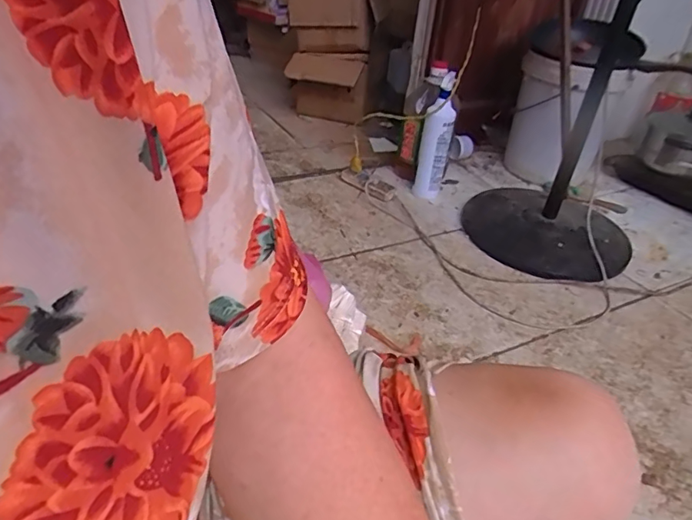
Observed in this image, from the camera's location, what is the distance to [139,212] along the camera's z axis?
0.15 m

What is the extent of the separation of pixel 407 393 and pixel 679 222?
5.283 feet

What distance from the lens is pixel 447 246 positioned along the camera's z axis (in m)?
1.36

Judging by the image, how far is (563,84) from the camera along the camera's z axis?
154.3 centimetres

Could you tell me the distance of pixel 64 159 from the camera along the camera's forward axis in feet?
0.46

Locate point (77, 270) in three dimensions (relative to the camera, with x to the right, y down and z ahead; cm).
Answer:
(-7.3, 0.3, 14.0)

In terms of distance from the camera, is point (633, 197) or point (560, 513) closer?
point (560, 513)

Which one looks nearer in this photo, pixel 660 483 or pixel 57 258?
pixel 57 258

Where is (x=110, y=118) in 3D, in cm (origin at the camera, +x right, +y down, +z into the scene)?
(-6.8, -4.1, 14.8)

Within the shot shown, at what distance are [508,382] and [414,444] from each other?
68mm

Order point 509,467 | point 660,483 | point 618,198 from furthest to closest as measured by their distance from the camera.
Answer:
point 618,198 > point 660,483 > point 509,467

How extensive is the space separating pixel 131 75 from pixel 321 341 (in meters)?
0.15

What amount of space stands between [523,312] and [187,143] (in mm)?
1080

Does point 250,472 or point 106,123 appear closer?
point 106,123

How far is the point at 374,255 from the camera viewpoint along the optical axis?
1278mm

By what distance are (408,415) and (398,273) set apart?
0.93 meters

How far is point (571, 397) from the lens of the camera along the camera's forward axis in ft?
0.97

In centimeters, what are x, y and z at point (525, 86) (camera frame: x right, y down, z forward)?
(58.5, -56.5, 168.2)

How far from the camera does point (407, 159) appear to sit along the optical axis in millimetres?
1639

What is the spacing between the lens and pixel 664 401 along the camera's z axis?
0.96 meters

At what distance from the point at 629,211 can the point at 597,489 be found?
1.57 metres

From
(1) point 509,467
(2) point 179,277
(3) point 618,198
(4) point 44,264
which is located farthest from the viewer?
(3) point 618,198

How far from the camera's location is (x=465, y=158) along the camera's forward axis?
1.83 metres
